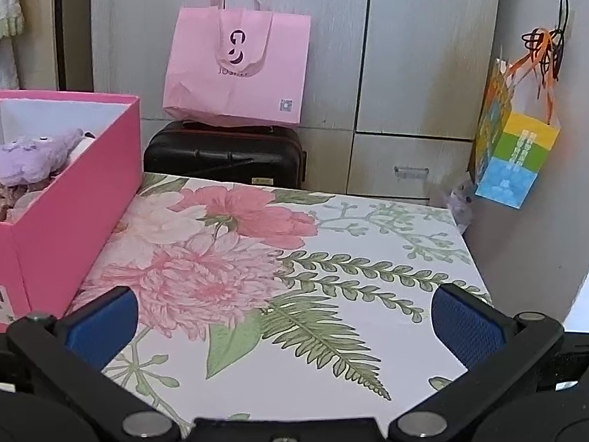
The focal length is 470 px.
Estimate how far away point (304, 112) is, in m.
1.185
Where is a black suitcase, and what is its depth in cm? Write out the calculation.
Location: (257, 155)
Opposite edges: (149, 143), (305, 159)
Span in the image = sqrt((305 - 149)**2 + (159 - 143)**2) = 157 px
Real span ~ 35.4 cm
Distance from the camera = focal length * real span / span in the image = 470 * 35.4 / 157 = 106.0 cm
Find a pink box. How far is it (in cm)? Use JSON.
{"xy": [31, 265], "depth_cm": 28.4}
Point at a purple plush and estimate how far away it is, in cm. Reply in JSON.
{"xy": [27, 160], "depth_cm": 38.3}
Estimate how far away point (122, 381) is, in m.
0.292
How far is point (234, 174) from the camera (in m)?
1.008
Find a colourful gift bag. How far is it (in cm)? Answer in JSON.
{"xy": [517, 129], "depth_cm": 75.2}
